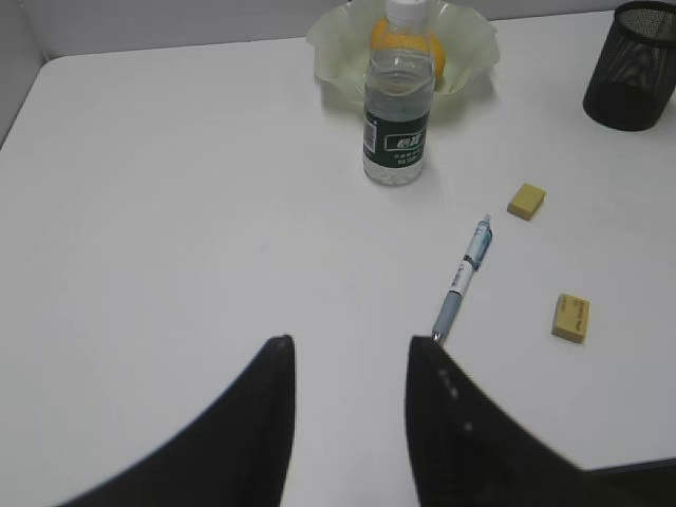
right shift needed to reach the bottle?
Yes.
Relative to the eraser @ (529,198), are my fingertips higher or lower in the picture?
Lower.
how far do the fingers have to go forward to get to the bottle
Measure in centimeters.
Approx. 33.7 cm.
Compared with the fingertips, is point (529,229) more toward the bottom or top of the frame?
Top.
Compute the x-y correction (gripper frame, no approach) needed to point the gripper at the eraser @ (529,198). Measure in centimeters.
16.8 cm right, then 6.5 cm down.
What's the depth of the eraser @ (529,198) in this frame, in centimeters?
Approx. 47.0 cm.
